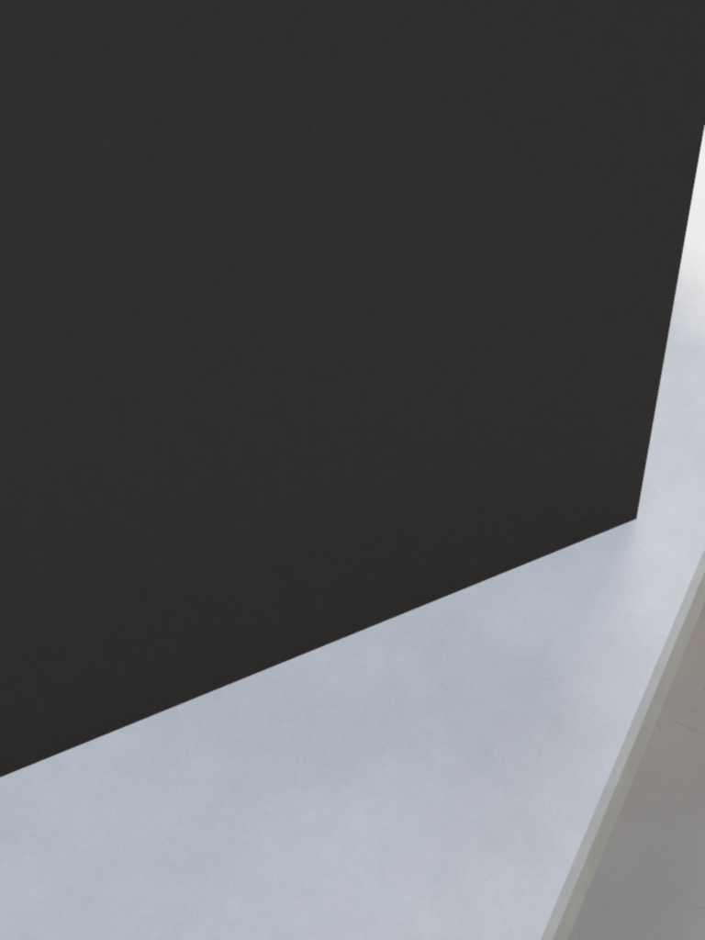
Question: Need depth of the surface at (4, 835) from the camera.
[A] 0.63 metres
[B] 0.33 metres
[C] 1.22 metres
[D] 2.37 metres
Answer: [B]

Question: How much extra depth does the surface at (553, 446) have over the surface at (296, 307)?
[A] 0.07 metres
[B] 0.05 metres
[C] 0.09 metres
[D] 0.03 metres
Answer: [A]

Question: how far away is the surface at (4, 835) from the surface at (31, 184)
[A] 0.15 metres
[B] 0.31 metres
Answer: [A]

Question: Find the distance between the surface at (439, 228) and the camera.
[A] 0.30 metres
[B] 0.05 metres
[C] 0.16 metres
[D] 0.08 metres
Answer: [A]

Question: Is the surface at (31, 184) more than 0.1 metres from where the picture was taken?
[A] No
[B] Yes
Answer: [B]

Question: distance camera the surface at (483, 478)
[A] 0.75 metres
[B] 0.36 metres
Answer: [B]

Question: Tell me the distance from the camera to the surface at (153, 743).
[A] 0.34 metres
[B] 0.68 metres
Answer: [A]

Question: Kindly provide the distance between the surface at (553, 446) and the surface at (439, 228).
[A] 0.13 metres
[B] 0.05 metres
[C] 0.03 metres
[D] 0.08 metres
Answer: [D]

